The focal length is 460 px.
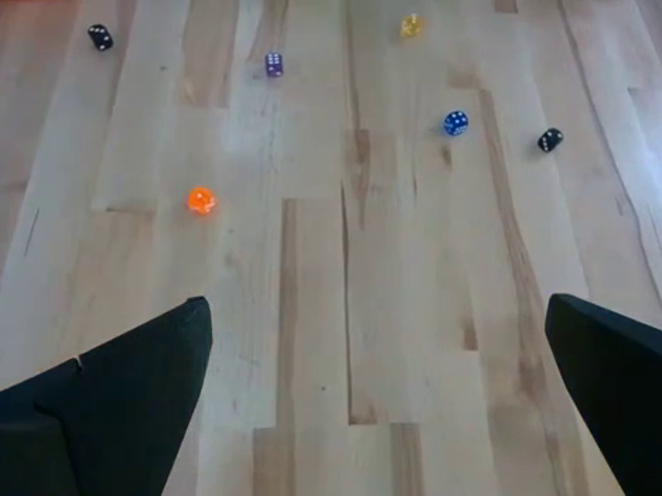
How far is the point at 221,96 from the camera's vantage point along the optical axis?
0.368 m

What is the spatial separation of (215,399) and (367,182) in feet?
0.596

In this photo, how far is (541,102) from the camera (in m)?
0.389

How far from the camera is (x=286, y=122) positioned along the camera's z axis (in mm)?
362

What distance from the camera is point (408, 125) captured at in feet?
1.210

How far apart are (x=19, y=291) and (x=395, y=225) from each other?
0.250 metres

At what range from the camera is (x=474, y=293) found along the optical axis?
1.036 feet

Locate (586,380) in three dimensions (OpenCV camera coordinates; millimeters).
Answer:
(52, 27, 91)

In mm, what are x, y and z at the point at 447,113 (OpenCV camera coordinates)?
(97, -111, 376)

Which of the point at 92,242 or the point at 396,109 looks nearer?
the point at 92,242

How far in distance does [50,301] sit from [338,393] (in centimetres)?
19.0

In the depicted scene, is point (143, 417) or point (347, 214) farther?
point (347, 214)

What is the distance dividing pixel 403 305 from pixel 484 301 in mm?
57

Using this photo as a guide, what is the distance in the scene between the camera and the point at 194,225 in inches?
12.69

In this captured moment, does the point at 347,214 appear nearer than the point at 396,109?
Yes

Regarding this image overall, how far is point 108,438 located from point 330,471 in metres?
0.225

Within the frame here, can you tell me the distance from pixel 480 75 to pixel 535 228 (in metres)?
0.149

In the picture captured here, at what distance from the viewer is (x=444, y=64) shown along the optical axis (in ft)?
1.308

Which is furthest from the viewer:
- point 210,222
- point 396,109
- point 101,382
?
point 396,109

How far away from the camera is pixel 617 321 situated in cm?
8.6

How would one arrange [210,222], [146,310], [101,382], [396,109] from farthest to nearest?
[396,109]
[210,222]
[146,310]
[101,382]

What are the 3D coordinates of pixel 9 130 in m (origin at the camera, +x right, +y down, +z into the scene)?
(-0.234, -0.086, 0.342)

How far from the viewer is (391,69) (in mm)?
391
